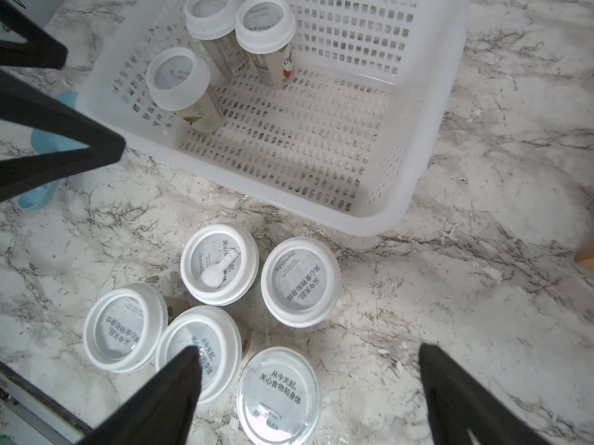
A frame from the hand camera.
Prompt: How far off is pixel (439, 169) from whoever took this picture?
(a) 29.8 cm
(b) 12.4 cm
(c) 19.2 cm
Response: (a) 29.8 cm

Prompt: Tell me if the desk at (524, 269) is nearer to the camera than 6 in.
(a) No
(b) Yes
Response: (a) No

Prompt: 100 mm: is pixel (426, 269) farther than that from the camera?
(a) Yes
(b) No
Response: (a) Yes

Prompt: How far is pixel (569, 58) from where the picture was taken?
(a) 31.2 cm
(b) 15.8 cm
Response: (a) 31.2 cm

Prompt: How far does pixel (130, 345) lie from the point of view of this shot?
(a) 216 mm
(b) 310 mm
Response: (a) 216 mm

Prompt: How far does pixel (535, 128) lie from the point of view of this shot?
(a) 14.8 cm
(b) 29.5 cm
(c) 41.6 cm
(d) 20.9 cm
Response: (b) 29.5 cm

